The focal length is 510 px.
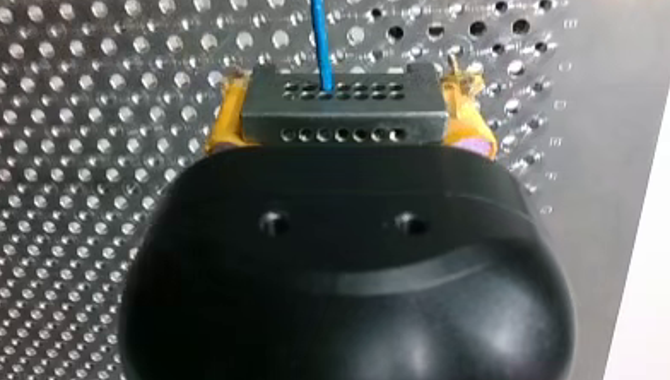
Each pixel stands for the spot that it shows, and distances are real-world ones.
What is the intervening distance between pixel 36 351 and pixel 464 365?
0.451 metres

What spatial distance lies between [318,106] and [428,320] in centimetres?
6.5

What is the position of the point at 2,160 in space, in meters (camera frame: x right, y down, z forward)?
(-0.220, -0.020, 0.335)

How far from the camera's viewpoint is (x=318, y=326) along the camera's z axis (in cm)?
6.7

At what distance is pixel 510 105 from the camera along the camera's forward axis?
0.271m

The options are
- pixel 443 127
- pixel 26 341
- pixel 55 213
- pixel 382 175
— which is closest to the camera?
pixel 382 175

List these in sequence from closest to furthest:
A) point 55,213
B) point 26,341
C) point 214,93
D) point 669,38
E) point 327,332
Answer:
point 327,332 < point 669,38 < point 214,93 < point 55,213 < point 26,341

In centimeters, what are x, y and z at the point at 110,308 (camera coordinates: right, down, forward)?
(-16.9, 8.9, 38.3)

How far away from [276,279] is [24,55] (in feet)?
0.992

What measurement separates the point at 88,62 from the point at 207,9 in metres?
0.082

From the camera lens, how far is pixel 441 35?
0.856 feet

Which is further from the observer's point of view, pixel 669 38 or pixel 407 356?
pixel 669 38

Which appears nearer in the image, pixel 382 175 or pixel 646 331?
pixel 382 175

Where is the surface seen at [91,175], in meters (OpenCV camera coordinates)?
(-0.159, -0.009, 0.332)

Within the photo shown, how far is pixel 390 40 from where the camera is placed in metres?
0.265

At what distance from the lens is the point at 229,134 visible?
0.400 ft

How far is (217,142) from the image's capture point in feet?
0.396

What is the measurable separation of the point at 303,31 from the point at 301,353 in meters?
0.228

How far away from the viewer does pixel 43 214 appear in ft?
1.152

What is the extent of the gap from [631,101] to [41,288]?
0.407 metres

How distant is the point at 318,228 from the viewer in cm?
7.7

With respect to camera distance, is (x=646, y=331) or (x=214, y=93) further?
(x=646, y=331)

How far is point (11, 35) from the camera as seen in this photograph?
294 millimetres
